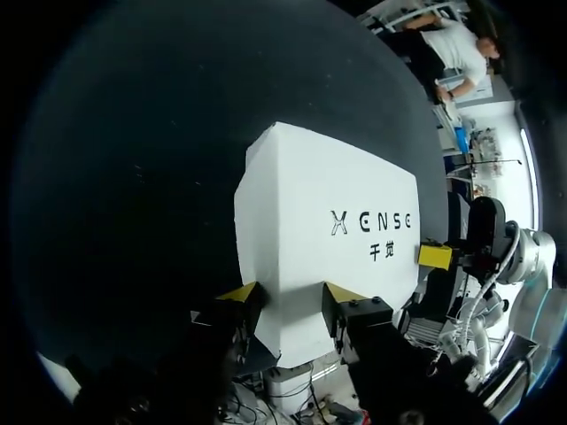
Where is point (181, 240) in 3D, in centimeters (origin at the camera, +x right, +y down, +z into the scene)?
(-7.1, 1.4, 10.5)

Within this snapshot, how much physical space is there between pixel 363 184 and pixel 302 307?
0.101 m

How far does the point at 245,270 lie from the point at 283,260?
36 millimetres

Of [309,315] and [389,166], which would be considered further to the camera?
[389,166]

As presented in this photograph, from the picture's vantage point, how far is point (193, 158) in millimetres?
109

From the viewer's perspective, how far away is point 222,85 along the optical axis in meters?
0.116

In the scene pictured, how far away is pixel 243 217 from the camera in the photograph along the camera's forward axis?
4.70 inches

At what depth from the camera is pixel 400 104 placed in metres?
0.287

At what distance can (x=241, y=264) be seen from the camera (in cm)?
12.4

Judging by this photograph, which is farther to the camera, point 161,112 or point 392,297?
point 392,297

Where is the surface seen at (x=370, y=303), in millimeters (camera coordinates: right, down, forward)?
(39, 42, 80)

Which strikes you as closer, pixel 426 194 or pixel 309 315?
pixel 309 315

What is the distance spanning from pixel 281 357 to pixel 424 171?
426mm

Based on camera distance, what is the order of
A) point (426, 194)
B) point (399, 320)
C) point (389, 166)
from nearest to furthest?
1. point (389, 166)
2. point (426, 194)
3. point (399, 320)

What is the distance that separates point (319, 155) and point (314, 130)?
65 mm

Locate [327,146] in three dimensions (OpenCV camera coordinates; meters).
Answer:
(0.024, -0.049, 0.118)

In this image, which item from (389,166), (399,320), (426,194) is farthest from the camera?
(399,320)

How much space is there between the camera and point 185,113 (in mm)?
103

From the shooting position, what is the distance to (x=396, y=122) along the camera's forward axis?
264 millimetres

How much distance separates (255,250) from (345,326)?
0.068m

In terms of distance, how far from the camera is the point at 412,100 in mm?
344

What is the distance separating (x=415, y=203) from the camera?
198 millimetres

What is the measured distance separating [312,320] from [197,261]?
86mm
